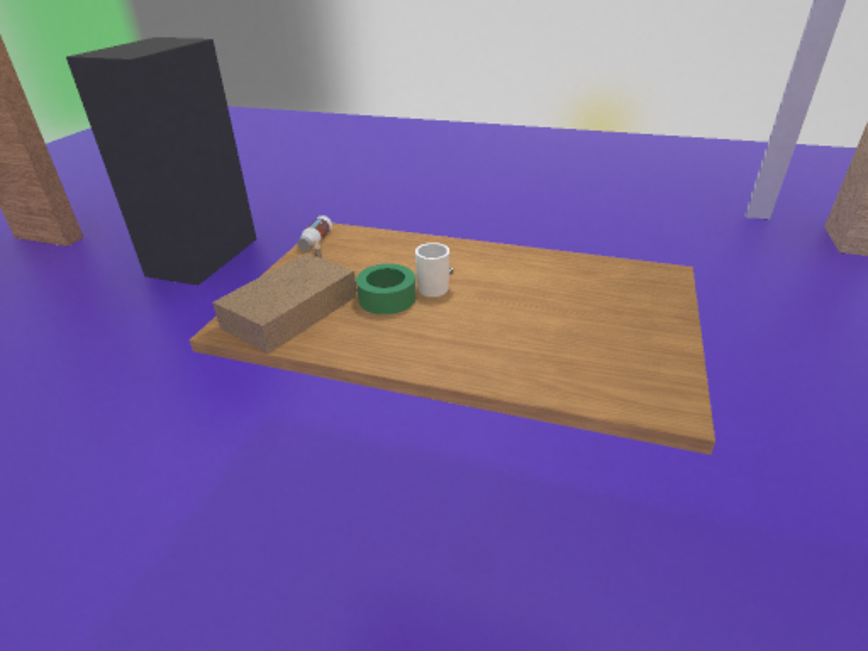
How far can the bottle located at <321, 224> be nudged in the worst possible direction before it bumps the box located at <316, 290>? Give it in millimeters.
108
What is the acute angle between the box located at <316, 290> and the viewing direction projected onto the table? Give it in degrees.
36
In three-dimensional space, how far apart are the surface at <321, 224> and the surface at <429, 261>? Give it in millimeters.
371
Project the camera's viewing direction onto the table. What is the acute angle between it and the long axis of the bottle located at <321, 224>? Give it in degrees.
15
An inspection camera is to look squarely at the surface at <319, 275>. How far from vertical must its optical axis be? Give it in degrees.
0
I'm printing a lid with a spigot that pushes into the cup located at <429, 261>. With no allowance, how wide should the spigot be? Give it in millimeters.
58
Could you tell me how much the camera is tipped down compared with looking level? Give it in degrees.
35
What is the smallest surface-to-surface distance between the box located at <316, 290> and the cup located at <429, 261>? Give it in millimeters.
121
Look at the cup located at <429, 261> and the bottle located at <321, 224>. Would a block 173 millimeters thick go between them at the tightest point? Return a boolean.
true
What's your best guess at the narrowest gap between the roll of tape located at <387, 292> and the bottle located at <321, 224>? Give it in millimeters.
213
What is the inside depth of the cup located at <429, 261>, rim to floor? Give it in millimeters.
83
